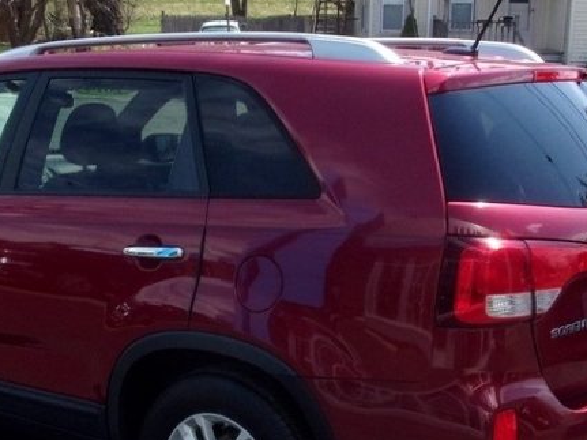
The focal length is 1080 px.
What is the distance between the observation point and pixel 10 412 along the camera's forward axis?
419 centimetres

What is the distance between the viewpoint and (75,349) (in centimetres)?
388

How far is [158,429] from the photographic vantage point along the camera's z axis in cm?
368

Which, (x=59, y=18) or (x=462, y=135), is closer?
(x=462, y=135)

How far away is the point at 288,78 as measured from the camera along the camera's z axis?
3.57m

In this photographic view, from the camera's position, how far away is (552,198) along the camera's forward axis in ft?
11.0

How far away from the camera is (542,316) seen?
317 centimetres

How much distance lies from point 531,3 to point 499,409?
33882 millimetres

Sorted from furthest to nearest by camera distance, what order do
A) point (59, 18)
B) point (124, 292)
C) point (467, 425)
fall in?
1. point (59, 18)
2. point (124, 292)
3. point (467, 425)

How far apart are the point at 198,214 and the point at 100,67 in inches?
32.7

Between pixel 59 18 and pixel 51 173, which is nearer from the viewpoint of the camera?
pixel 51 173

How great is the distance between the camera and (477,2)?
34.8 m

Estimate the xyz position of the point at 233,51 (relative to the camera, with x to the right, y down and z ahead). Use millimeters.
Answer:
(-212, -590, 3856)

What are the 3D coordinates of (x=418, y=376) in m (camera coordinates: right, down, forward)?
(0.37, 0.46, 3.16)

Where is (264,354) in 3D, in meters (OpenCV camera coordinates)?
(-0.09, 0.42, 3.35)

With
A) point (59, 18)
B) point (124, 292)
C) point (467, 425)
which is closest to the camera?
point (467, 425)

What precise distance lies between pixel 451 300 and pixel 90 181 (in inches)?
58.9

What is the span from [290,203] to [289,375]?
1.76 ft

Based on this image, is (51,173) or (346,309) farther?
(51,173)

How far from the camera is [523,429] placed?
3.13 m

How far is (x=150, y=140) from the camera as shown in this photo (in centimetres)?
385

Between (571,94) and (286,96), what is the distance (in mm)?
1047

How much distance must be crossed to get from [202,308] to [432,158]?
2.86ft
